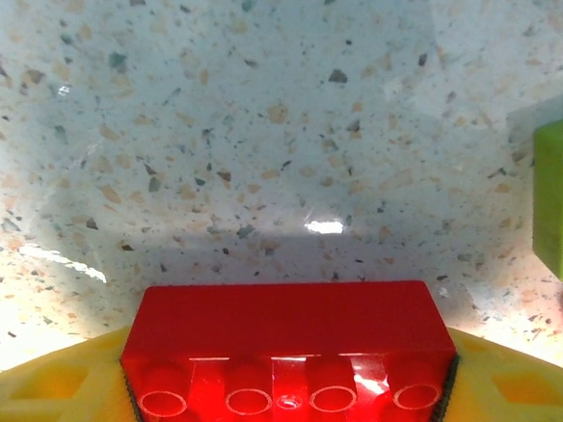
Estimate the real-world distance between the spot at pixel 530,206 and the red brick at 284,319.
5.5 cm
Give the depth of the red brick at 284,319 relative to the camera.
7.6 cm
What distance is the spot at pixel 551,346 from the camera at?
10.0 cm
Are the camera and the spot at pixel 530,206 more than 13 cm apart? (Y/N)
N
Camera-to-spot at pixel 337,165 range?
7.0 cm
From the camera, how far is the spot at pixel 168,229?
7.7 cm
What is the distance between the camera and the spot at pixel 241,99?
6.3 cm
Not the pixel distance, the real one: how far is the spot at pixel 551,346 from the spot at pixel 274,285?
7.9 cm
